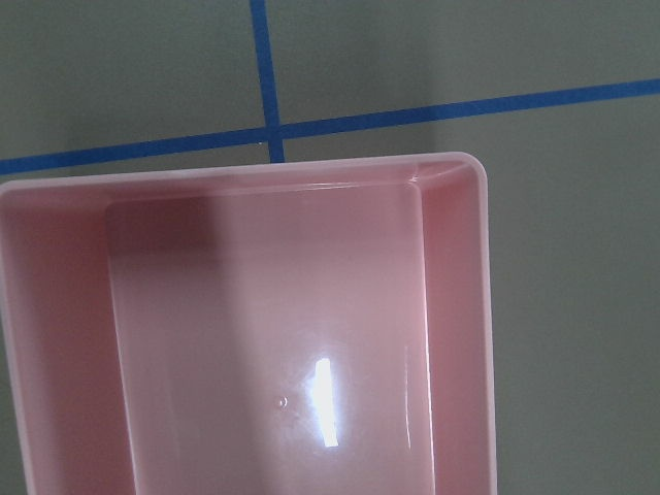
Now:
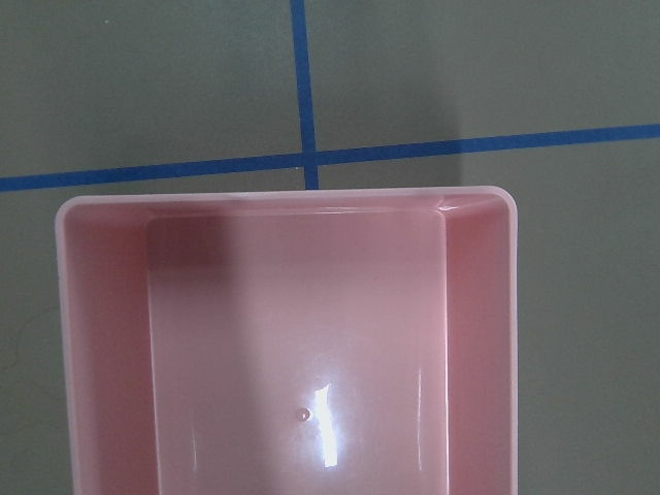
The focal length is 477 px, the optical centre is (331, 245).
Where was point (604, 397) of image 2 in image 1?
[595, 371]
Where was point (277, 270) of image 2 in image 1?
[246, 253]
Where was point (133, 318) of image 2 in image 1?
[94, 309]
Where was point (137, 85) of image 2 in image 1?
[85, 61]
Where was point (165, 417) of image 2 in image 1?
[137, 410]
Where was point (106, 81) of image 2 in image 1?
[52, 59]
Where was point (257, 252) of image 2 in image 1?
[223, 234]
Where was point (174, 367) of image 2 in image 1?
[143, 359]
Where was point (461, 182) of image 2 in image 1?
[435, 149]
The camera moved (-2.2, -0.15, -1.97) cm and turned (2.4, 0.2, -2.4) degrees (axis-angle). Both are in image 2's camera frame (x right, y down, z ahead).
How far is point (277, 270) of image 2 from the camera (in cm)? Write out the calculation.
Match in image 1: (246, 253)
Lens distortion: small
Without the rotation = (246, 253) rotated by (-2.4, -0.2, 2.4) degrees = (243, 269)
Parallax in x = 243 - 277 = -34 px
Pixels from centre = 243 - 331 = -88 px
Depth = (focal length × move right - pixels from centre × move ahead) / parallax = (477 × (-2.2) - (-88) × (-1.97)) / (-34) = (-1049.4 - 173.36) / (-34) = -1222.76 / (-34) = 36.0 cm
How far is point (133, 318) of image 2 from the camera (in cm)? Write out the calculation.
Match in image 1: (94, 309)
Lens distortion: small
Without the rotation = (94, 309) rotated by (-2.4, -0.2, 2.4) degrees = (88, 319)
Parallax in x = 88 - 133 = -45 px
Pixels from centre = 88 - 331 = -243 px
Depth = (focal length × move right - pixels from centre × move ahead) / parallax = (477 × (-2.2) - (-243) × (-1.97)) / (-45) = (-1049.4 - 478.71) / (-45) = -1528.11 / (-45) = 34.0 cm
